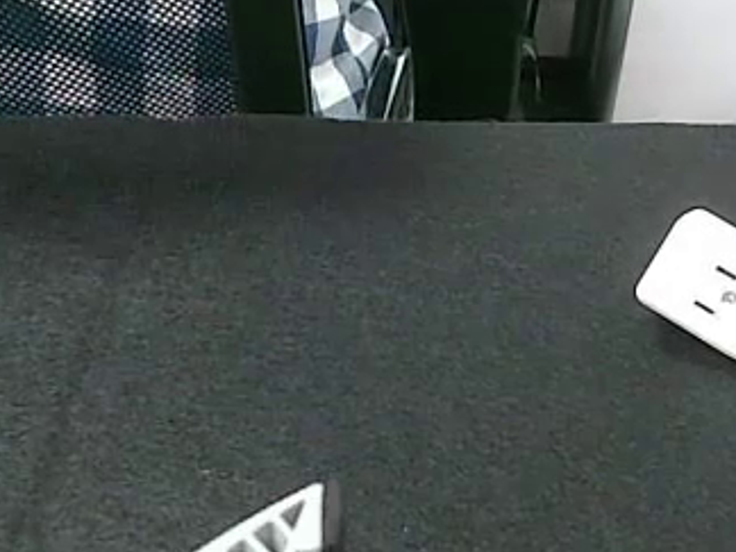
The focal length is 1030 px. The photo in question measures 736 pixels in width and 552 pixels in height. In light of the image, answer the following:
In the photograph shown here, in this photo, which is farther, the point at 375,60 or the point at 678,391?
the point at 375,60

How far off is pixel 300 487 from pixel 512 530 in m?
0.052

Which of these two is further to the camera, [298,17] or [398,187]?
[298,17]

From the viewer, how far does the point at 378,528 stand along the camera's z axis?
240 mm

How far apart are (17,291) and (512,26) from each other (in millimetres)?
1111

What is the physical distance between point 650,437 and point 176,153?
203 mm

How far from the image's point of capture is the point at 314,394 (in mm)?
278

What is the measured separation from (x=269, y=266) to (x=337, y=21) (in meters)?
0.259

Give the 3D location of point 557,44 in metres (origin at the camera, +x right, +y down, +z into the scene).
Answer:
(0.281, -0.342, 1.548)

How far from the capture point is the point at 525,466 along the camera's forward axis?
25.7cm

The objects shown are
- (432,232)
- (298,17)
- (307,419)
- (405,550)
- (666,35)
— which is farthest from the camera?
(666,35)

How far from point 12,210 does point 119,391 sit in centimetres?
10.3

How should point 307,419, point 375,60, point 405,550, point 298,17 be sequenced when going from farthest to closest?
1. point 375,60
2. point 298,17
3. point 307,419
4. point 405,550

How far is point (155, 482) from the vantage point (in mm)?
251

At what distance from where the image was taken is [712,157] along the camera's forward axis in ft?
1.264

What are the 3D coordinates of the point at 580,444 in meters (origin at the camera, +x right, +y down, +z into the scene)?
(0.055, 0.043, 0.263)

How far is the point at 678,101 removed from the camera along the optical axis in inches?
60.53

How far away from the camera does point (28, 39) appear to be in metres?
0.490

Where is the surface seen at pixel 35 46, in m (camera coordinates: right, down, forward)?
(-0.155, -0.106, 0.491)

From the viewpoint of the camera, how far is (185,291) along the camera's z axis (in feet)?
1.028

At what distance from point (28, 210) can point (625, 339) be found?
0.653 ft

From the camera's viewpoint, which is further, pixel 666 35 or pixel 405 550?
pixel 666 35

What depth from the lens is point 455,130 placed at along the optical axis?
0.398 m
